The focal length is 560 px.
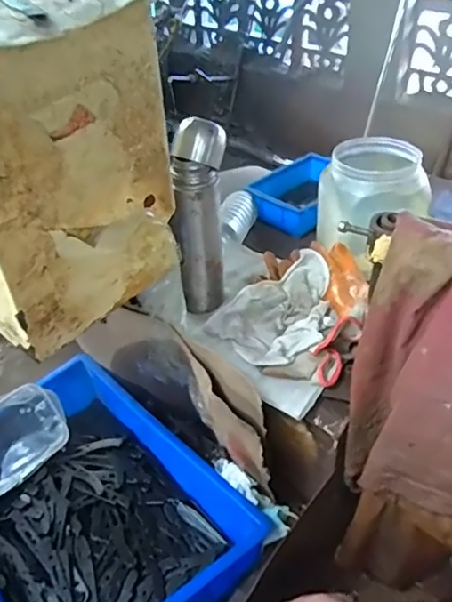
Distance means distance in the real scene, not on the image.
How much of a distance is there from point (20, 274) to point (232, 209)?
0.489 metres

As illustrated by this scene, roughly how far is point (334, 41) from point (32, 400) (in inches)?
96.84

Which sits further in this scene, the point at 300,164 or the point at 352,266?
the point at 300,164

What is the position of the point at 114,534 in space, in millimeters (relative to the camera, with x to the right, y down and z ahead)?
(-153, 314, 770)

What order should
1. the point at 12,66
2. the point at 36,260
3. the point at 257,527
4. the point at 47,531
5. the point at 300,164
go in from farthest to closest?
the point at 300,164, the point at 47,531, the point at 257,527, the point at 36,260, the point at 12,66

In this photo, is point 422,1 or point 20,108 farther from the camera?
point 422,1

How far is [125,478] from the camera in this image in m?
0.823

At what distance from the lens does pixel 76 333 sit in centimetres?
55.3

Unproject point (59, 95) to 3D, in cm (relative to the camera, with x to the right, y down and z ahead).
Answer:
(-13.3, -16.4, 42.9)

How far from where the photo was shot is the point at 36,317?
0.507 m

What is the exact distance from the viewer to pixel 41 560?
0.735 metres

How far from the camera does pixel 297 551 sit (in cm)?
60.0

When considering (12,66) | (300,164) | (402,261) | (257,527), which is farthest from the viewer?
(300,164)

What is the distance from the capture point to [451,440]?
50.6 cm

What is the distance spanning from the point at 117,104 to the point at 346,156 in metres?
0.428

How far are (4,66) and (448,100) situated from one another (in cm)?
239.8

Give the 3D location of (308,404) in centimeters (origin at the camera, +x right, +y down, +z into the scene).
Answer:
(9.0, 11.2, 63.2)

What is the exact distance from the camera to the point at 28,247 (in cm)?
46.4

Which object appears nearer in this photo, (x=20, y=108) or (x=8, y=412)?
(x=20, y=108)

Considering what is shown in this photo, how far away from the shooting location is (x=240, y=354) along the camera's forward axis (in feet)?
2.278

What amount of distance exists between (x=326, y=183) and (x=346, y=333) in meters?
0.252

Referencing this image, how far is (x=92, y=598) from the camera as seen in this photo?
0.707 metres

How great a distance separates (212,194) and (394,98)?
2067mm
